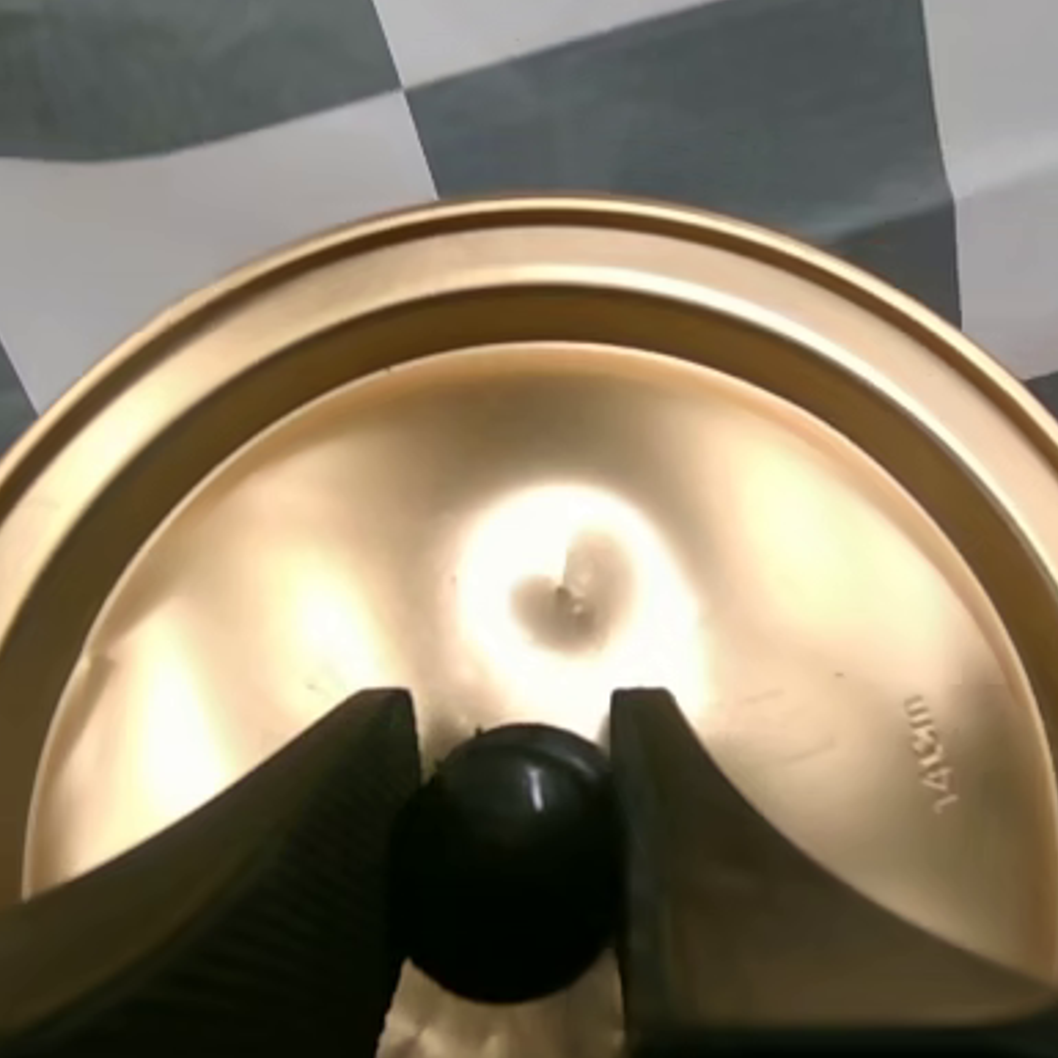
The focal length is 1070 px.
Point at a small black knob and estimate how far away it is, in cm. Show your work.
Pixel: (509, 842)
Endpoints: (505, 726), (505, 1001)
Size in the image = 1001 − 726 = 275 px
True size ≈ 2.8 cm
Depth = focal length × true size / size in the image = 1070 × 2.8 / 275 = 10.9 cm
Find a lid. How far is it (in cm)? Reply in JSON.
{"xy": [515, 457], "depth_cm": 14.6}
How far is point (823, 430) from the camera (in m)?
0.147
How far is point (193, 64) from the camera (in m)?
0.299
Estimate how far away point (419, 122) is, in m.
0.315
